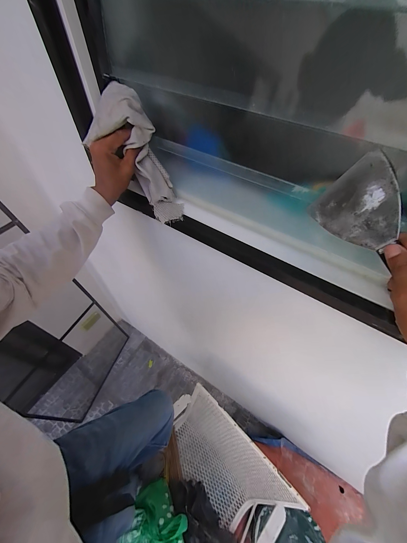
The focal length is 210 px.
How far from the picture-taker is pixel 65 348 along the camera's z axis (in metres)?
1.39

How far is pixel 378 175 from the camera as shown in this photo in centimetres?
23.0

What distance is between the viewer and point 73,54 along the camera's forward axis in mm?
354

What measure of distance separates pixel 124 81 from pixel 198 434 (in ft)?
4.47

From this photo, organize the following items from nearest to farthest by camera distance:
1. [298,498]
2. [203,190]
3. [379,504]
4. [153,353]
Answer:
1. [379,504]
2. [203,190]
3. [298,498]
4. [153,353]

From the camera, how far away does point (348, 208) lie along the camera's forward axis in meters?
0.26

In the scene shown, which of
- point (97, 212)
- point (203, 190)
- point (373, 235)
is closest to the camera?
point (373, 235)

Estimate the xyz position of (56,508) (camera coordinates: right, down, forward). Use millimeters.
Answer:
(-196, 315, 275)

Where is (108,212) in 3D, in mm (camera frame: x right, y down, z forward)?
(-190, -119, 416)

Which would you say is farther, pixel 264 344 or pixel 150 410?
pixel 264 344

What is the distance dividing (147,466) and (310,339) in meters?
0.94

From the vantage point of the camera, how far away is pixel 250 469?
87.1cm

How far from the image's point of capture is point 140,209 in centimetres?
45.2

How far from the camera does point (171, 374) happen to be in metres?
1.55

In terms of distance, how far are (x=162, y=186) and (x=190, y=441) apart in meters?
1.26

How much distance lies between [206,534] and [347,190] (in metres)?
1.33

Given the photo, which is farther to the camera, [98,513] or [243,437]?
[243,437]

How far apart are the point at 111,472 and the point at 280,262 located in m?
0.64

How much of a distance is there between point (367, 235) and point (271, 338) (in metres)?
0.96

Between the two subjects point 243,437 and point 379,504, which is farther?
point 243,437

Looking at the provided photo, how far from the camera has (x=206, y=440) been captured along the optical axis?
1.04 m

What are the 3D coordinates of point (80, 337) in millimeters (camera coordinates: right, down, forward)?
(-853, 454, 1427)

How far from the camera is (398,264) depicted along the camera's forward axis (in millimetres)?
205
